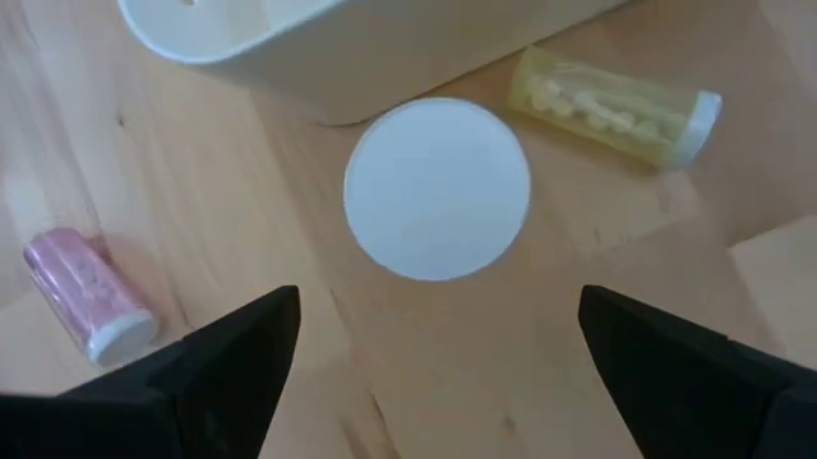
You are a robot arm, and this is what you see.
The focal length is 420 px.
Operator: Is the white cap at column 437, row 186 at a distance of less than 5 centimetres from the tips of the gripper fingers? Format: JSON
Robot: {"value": true}
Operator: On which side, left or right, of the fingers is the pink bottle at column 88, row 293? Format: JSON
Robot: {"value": "left"}
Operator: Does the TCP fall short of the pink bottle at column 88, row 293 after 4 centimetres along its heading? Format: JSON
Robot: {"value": true}
